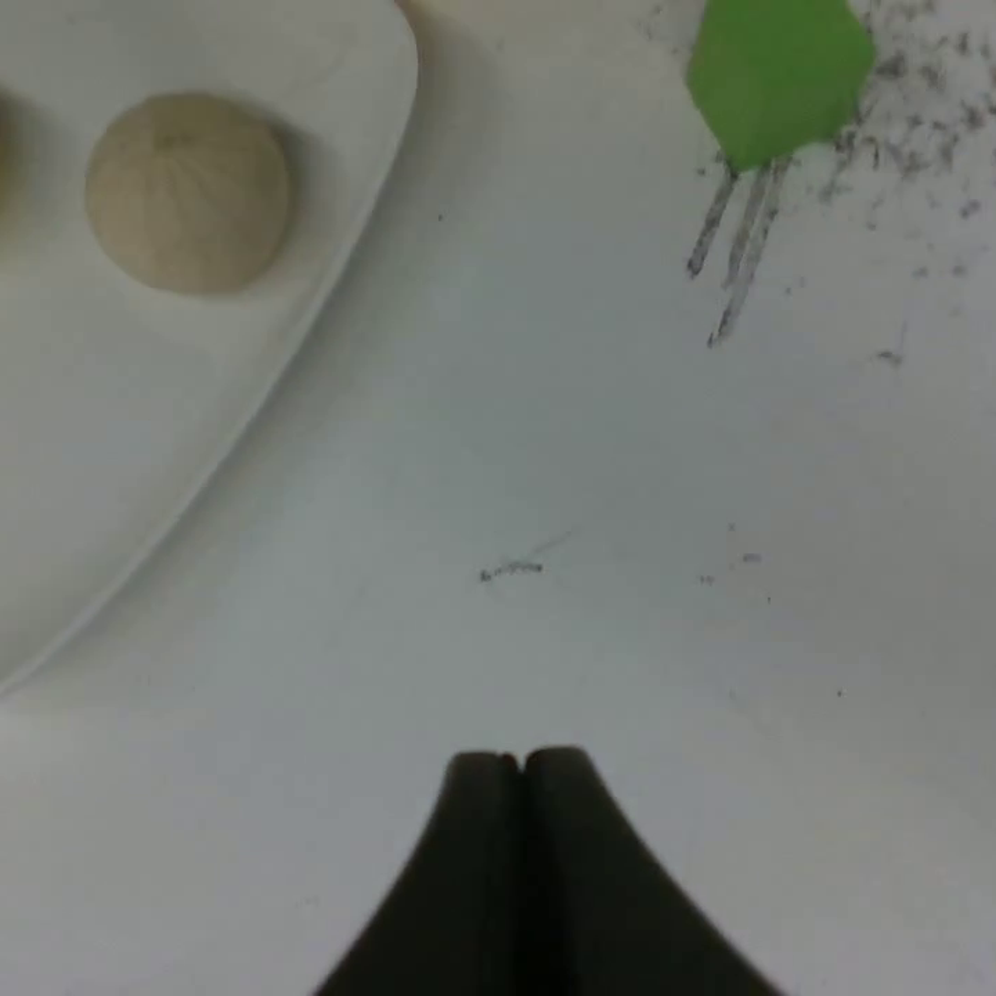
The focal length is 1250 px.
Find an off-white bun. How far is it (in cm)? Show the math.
Pixel: (190, 174)
Edge pixels: (86, 193), (289, 193)
Apparent size = 289 - 86 = 203 px
Physical size ≈ 5.1 cm
Distance = focal length · physical size / apparent size = 1250 · 5.1 / 203 = 31.4 cm
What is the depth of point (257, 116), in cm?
35.7
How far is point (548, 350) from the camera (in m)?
0.346
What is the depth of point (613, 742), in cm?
31.2
